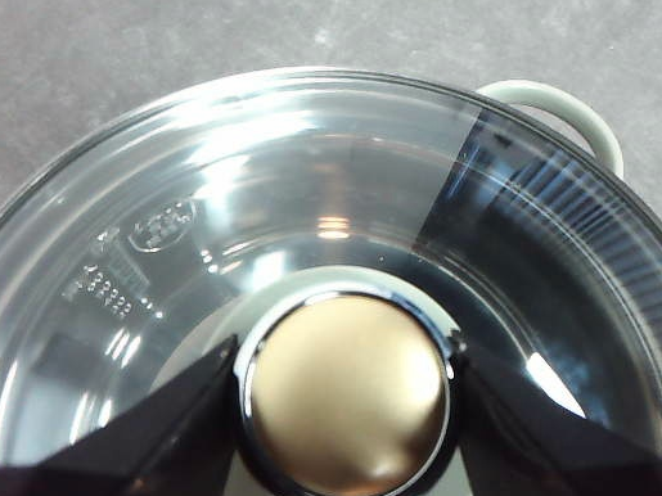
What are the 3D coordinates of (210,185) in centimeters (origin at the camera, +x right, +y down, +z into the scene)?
(-4.2, -2.2, 20.5)

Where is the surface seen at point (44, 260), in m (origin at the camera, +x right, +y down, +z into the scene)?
(-0.090, 0.004, 0.187)

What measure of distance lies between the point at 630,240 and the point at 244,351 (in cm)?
14.4

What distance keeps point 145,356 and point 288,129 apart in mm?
96

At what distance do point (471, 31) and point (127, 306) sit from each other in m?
0.31

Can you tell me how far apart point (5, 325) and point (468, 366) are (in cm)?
14.2

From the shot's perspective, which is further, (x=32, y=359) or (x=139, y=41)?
(x=139, y=41)

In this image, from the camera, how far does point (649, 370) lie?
0.627ft

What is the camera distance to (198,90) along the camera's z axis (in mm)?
188

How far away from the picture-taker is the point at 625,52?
398mm

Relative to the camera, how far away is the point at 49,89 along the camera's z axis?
373 mm

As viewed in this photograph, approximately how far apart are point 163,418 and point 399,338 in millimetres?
43

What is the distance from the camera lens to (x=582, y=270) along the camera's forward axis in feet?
0.67

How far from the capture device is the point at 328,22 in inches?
15.81

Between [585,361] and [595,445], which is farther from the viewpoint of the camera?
[585,361]

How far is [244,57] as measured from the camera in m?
0.39

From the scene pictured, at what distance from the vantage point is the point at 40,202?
0.597 feet

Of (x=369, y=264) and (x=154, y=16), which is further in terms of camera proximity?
(x=154, y=16)

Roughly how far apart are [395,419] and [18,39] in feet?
1.29

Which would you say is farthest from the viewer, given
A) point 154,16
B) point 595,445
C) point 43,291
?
point 154,16

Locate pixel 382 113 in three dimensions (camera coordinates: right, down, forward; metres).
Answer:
(0.018, -0.047, 0.203)

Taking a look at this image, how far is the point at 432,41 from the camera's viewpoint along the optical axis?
15.65 inches

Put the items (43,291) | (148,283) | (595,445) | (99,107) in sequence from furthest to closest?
1. (99,107)
2. (148,283)
3. (43,291)
4. (595,445)
